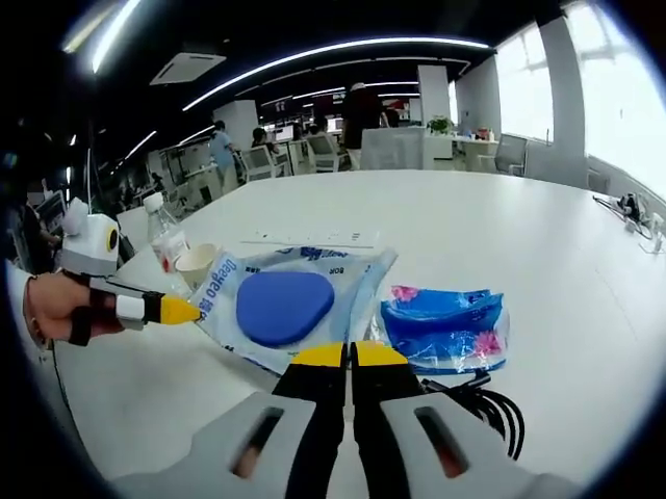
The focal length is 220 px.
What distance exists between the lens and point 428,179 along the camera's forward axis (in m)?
0.71

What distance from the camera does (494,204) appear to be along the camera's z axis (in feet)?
1.54

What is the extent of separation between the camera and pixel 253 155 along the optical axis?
8.934 feet

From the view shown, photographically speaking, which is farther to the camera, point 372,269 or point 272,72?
point 272,72

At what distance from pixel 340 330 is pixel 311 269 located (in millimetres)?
75

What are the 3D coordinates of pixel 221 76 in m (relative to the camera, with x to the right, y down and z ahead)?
(-2.558, -3.463, 3.029)

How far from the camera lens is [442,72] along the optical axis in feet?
12.73

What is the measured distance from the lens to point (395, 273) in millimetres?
299

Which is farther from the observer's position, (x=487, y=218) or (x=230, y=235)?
(x=230, y=235)

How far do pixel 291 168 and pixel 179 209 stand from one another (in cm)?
264.9

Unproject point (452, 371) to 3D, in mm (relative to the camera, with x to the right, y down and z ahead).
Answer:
(99, 119, 159)

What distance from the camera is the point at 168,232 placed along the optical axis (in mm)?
234

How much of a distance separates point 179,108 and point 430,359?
251.74 inches

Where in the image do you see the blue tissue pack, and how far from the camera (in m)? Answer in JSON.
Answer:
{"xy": [445, 330], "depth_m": 0.189}

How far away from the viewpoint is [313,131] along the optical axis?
260.9 centimetres

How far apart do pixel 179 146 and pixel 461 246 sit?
6.26m

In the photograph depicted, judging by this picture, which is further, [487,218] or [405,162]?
[405,162]

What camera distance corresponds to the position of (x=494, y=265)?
0.28 metres
